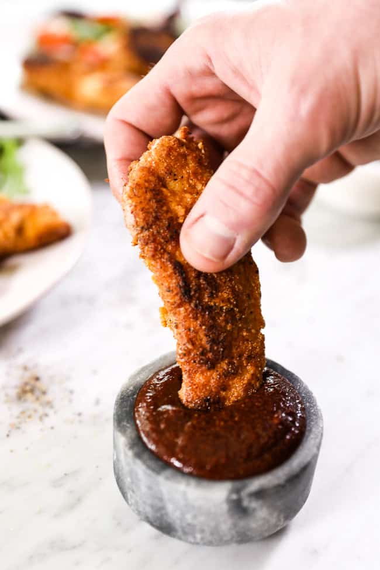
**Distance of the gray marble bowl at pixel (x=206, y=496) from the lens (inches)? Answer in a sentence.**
In this image, the depth of the gray marble bowl at pixel (x=206, y=496) is roughly 14.1 in.

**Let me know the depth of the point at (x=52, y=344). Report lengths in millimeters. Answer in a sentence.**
In camera coordinates, the point at (x=52, y=344) has a depth of 517 mm.

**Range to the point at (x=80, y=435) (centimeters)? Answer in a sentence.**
The point at (x=80, y=435) lies at roughly 45.7 cm from the camera.

